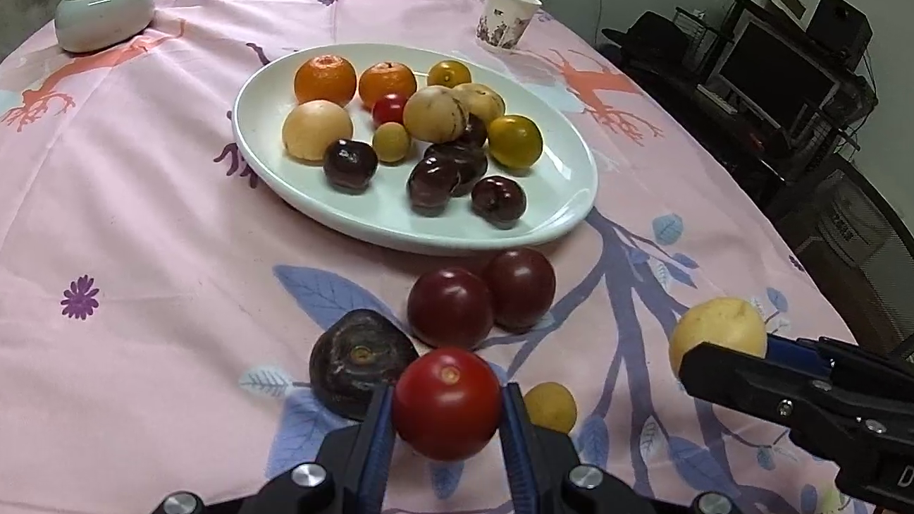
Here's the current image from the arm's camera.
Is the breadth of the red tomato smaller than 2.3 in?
yes
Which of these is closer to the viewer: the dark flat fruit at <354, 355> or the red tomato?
The red tomato.
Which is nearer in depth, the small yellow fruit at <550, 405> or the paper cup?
The small yellow fruit.
